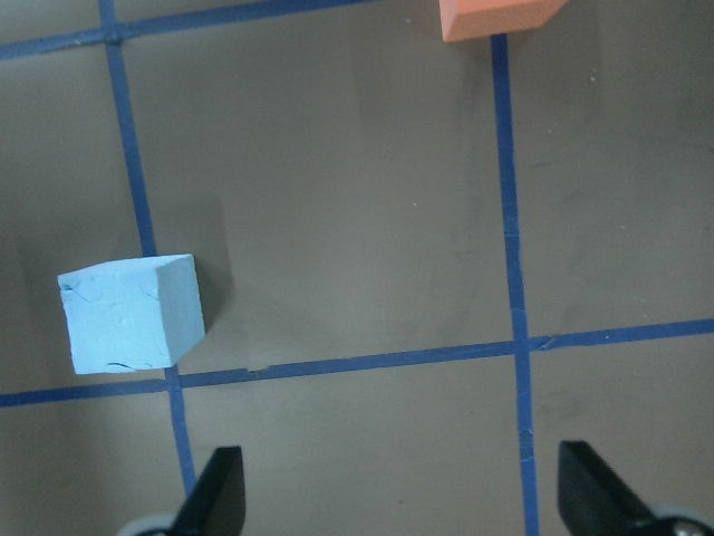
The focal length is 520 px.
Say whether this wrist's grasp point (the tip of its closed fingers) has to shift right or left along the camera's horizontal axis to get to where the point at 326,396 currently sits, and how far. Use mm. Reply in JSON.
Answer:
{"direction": "left", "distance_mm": 35}

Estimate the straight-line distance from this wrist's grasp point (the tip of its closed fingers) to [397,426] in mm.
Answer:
214

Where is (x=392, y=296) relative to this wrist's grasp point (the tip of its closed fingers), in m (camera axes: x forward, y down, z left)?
(0.190, -0.038, -0.010)

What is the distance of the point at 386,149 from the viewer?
13.11 inches

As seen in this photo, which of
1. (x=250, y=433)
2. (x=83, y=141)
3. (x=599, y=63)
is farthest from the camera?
(x=250, y=433)

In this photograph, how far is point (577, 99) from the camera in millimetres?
322

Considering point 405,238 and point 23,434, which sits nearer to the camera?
point 405,238

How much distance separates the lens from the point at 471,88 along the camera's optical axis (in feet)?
1.063

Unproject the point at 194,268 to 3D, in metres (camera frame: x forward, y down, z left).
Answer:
(0.353, 0.000, 0.112)

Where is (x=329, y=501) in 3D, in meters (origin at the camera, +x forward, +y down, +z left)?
(0.380, 0.171, 0.022)

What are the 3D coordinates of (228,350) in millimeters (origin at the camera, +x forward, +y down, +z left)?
(363, 57, 92)

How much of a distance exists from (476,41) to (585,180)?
0.362ft

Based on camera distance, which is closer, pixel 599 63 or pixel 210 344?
pixel 599 63

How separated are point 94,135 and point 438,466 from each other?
0.326 metres

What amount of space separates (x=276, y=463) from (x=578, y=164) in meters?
0.292

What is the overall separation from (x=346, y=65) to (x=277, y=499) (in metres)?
0.307

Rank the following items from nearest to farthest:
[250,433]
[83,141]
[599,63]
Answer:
[599,63], [83,141], [250,433]

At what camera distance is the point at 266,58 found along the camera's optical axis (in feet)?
1.072

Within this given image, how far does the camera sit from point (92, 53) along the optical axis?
331 mm

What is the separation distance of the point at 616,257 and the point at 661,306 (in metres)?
0.046

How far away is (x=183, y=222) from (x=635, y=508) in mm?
308

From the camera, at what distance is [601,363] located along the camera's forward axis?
35.1cm

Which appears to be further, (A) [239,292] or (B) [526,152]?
(A) [239,292]

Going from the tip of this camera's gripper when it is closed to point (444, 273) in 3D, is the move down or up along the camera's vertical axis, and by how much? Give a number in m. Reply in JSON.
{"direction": "up", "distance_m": 0.054}

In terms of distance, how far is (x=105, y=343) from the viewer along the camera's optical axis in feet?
0.990

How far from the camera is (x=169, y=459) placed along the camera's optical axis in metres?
0.380

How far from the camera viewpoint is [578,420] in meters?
0.359
